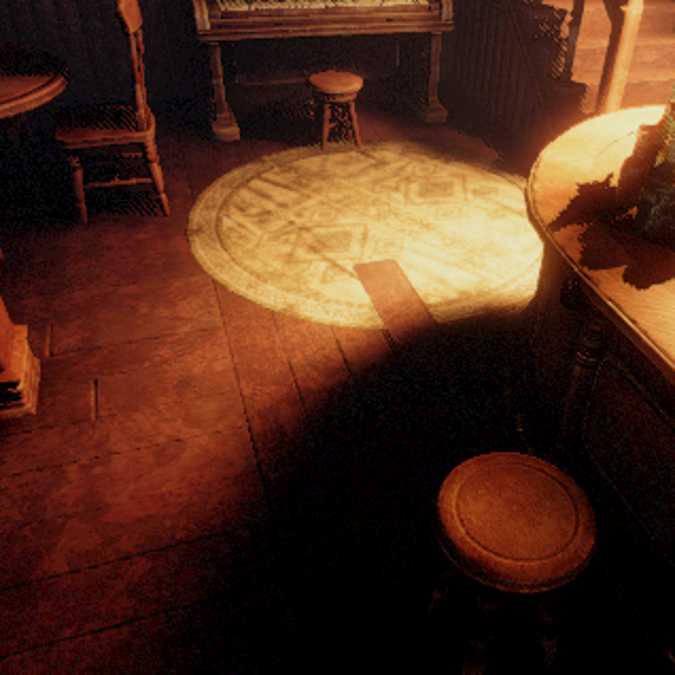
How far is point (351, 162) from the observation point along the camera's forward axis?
4940mm

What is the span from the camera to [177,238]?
4.13 meters

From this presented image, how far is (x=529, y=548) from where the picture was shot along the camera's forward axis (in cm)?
154

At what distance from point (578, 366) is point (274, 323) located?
66.6 inches

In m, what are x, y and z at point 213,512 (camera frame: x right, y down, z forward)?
(-0.44, 0.64, 2.53)

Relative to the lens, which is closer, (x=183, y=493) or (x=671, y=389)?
(x=671, y=389)

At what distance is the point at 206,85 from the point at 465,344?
3.48 m

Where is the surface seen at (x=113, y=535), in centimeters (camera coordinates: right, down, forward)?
(-77, 70, 247)

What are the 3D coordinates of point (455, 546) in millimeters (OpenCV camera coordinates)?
(280, 490, 1559)

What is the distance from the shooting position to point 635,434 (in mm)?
1930

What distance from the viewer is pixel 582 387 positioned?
2188mm

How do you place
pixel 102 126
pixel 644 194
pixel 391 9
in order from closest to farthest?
pixel 644 194, pixel 102 126, pixel 391 9

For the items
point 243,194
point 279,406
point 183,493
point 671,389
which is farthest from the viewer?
point 243,194

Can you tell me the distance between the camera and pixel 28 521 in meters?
2.54

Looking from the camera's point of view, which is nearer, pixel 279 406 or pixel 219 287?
pixel 279 406

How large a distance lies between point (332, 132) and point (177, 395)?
3.11m

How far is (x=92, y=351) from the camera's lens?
3.30 meters

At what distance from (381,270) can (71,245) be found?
178cm

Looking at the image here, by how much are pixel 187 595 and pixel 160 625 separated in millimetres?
120

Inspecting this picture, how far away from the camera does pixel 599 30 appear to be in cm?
496

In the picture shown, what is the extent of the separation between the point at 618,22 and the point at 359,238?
2.02 m

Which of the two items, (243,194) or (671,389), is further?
(243,194)

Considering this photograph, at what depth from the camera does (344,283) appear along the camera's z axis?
3685 millimetres
